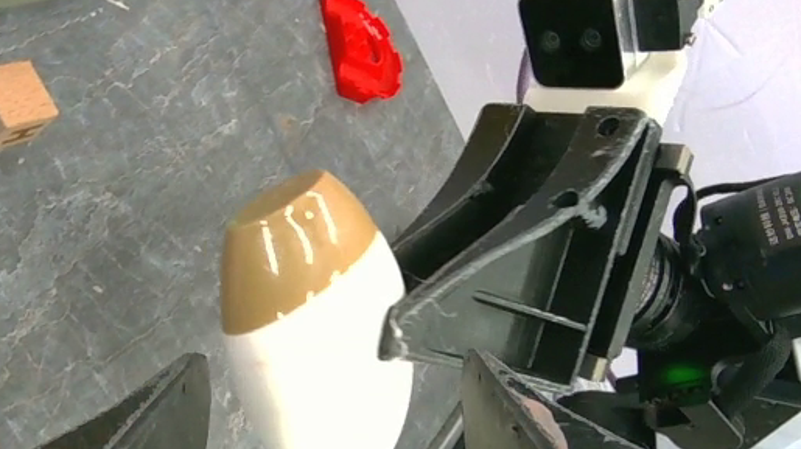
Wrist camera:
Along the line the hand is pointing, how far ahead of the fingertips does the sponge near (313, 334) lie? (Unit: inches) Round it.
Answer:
1 in ahead.
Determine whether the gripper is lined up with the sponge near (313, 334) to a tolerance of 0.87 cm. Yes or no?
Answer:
No.
